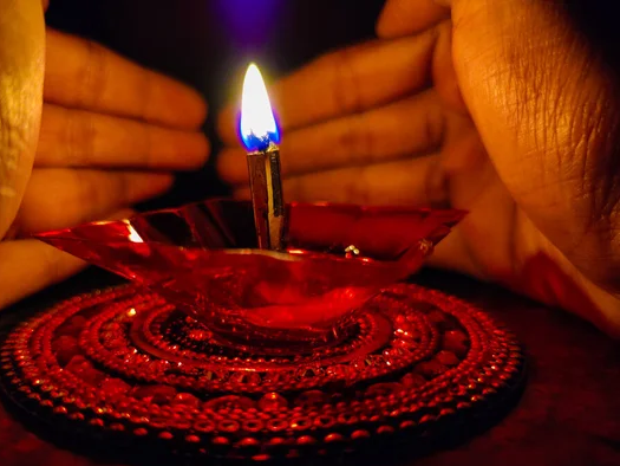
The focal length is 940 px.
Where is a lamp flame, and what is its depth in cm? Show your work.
Position in the image: (256, 112)
Opposite edges: (252, 63), (261, 150)
Size in the image = √((261 − 252)² + (150 − 63)²) = 87 px
True size ≈ 2.2 cm
Depth = focal length × true size ÷ size in the image = 940 × 2.2 ÷ 87 = 23.8 cm
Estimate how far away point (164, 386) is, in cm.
20.4
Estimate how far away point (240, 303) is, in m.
0.213
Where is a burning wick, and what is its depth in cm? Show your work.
Position in the image: (262, 160)
Opposite edges: (250, 65), (276, 250)
Size in the image = √((276 − 250)² + (250 − 65)²) = 187 px
True size ≈ 4.6 cm
Depth = focal length × true size ÷ size in the image = 940 × 4.6 ÷ 187 = 23.1 cm
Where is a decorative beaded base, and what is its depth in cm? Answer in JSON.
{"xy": [249, 390], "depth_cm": 20.2}
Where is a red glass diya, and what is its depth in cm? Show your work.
Position in the image: (263, 278)
Opposite edges: (37, 235), (419, 264)
Size in the image = √((419 − 37)² + (264 − 235)²) = 383 px
True size ≈ 8.8 cm
Depth = focal length × true size ÷ size in the image = 940 × 8.8 ÷ 383 = 21.6 cm
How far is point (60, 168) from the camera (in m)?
0.325
